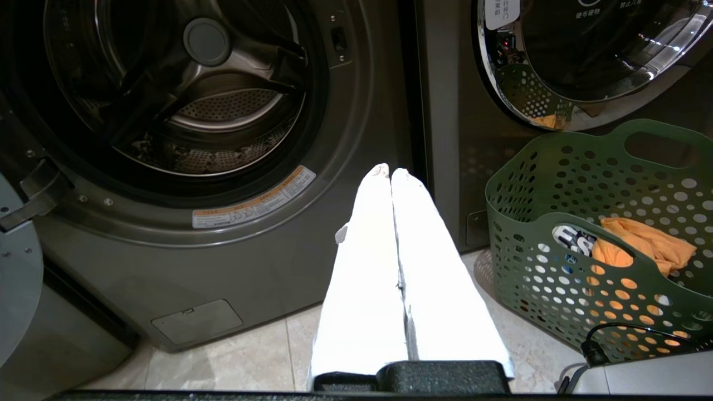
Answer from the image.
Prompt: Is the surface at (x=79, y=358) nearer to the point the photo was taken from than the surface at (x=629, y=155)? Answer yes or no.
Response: No

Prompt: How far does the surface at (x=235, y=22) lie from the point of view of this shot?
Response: It's about 953 mm away.

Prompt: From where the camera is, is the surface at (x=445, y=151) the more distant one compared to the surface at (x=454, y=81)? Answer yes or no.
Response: Yes

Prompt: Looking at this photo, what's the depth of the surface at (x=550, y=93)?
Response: Roughly 632 mm from the viewpoint.

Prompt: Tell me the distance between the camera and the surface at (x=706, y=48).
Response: I'd estimate 654 mm.

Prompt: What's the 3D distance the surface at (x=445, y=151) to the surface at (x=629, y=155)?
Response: Just about 344 mm.

